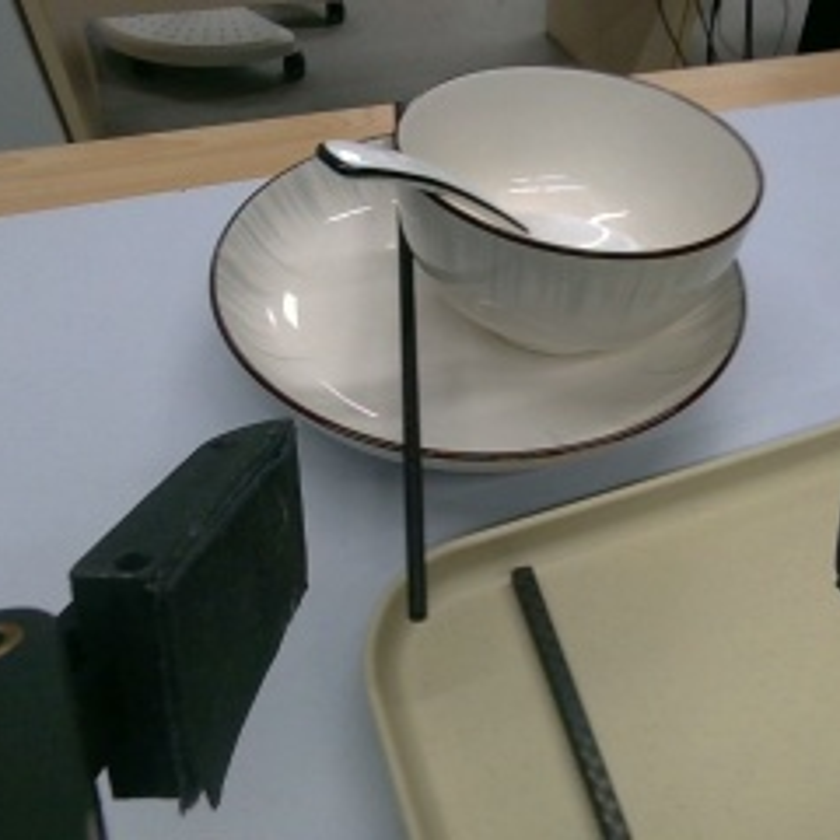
To grasp the bowl at pixel (x=600, y=155), the gripper must open about 106 mm.
Of the spoon and the plate at pixel (x=523, y=407), the one nearer the lens is the spoon.
Between the bowl at pixel (x=600, y=155) and the spoon at pixel (x=355, y=159), the distance is 119 mm.
The camera's distance to the bowl at pixel (x=600, y=155) comes out to 277 mm.
